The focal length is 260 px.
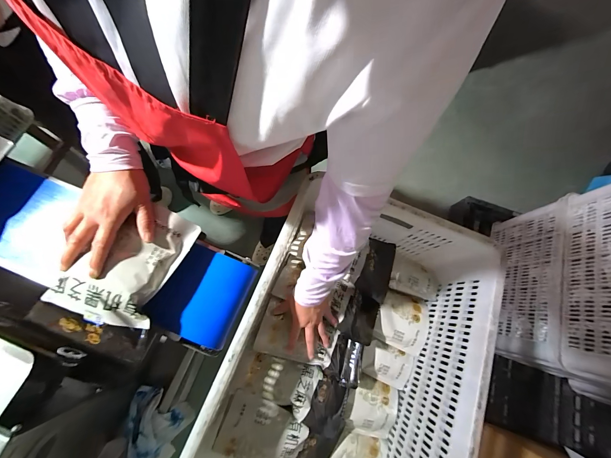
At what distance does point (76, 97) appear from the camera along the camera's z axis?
1.023 ft

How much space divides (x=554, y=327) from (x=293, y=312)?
2.774 feet

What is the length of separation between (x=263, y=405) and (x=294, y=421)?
73 millimetres

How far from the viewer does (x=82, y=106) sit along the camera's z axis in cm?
31.8

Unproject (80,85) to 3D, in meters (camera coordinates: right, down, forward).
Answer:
(-0.264, -0.168, 0.305)

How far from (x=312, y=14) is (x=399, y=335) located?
25.67 inches

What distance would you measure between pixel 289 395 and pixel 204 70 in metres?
0.577

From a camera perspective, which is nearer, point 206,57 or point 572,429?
point 206,57

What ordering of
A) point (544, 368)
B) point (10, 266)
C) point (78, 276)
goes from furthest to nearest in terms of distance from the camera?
point (544, 368) → point (10, 266) → point (78, 276)

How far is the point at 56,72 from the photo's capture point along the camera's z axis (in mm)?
307

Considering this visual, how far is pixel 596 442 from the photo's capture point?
1024mm

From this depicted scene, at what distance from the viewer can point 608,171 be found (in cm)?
136.4

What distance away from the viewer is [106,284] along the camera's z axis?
337 mm

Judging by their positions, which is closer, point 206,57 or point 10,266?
point 206,57

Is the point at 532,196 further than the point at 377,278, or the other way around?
the point at 532,196

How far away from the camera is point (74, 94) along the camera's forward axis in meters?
0.309

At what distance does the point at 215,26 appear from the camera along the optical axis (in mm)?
148

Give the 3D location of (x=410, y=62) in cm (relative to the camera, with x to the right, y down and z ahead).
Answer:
(5.6, -8.9, 14.0)

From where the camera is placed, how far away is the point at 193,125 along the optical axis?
211 mm

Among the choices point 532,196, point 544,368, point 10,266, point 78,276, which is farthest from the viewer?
point 532,196

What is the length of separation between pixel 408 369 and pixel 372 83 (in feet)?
2.260

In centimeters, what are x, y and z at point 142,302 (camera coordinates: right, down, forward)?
(-22.3, 10.2, 35.5)

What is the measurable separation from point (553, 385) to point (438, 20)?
1538 mm
